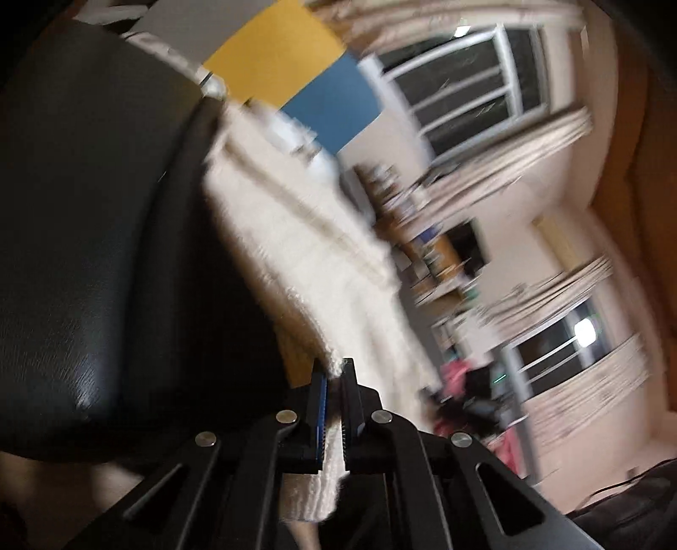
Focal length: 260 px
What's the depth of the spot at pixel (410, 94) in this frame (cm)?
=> 121.8 centimeters
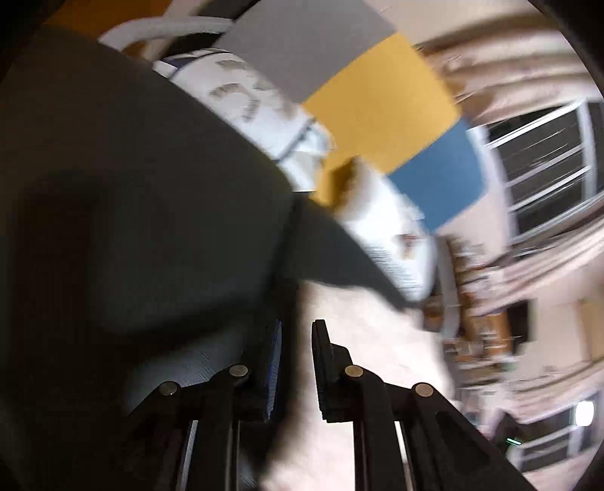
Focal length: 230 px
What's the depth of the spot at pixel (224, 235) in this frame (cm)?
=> 18.6 centimeters
